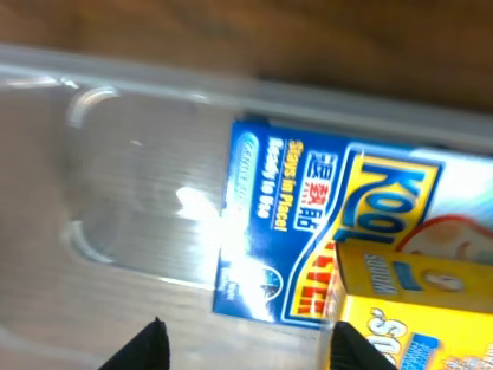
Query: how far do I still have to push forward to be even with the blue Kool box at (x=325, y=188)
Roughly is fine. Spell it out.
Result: eight centimetres
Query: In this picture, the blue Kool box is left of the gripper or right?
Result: right
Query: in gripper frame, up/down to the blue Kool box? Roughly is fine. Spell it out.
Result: up by one centimetre
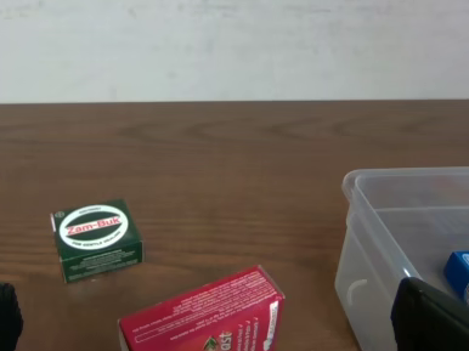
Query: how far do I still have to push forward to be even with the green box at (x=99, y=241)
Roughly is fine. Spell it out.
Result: eighteen centimetres
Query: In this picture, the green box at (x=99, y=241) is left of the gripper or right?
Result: left
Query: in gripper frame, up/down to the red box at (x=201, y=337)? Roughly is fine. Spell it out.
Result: down by nine centimetres
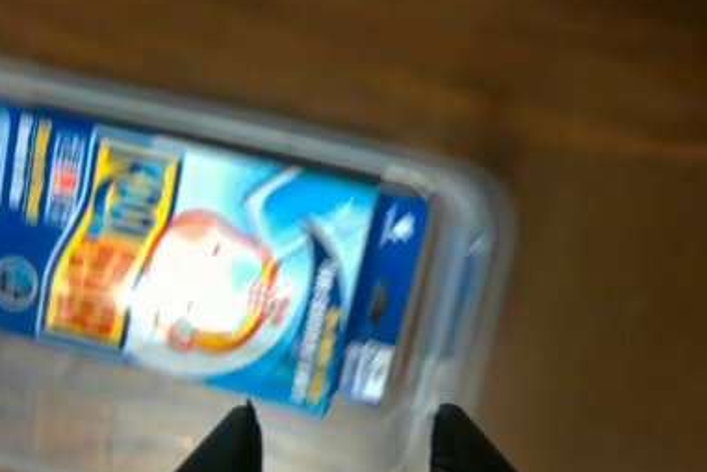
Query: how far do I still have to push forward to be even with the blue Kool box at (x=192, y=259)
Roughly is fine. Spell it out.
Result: sixteen centimetres
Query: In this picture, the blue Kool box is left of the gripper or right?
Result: left
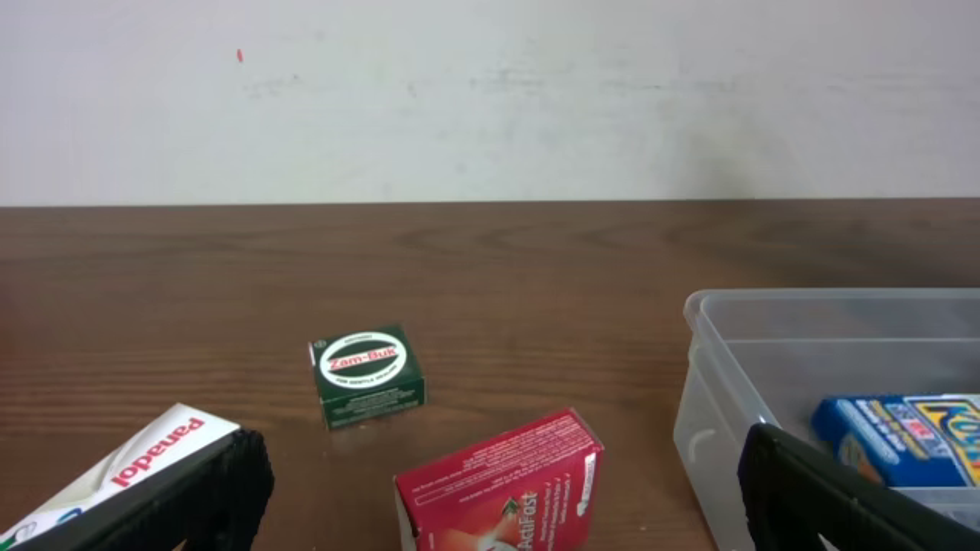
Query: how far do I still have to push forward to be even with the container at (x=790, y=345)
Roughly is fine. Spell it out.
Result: seventeen centimetres
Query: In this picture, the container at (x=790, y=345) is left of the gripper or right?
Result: right
